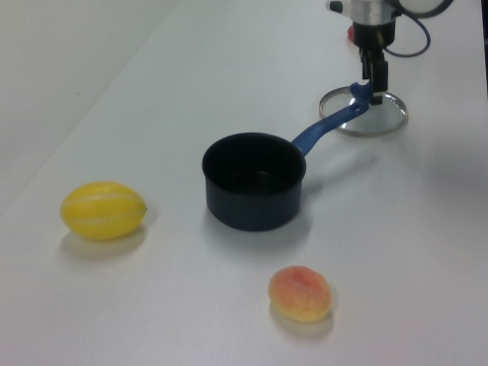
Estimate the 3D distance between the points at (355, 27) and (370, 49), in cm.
5.1
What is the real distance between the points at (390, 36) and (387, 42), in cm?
1.2
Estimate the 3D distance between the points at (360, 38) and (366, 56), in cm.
4.8
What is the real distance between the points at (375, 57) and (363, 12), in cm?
9.9
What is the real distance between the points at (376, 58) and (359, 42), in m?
0.045
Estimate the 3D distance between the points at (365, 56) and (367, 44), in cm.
4.0
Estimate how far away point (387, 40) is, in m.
1.093
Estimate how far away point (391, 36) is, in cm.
109.6
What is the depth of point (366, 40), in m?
1.096
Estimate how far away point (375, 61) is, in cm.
110.0
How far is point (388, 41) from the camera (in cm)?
109.6
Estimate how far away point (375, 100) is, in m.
1.145
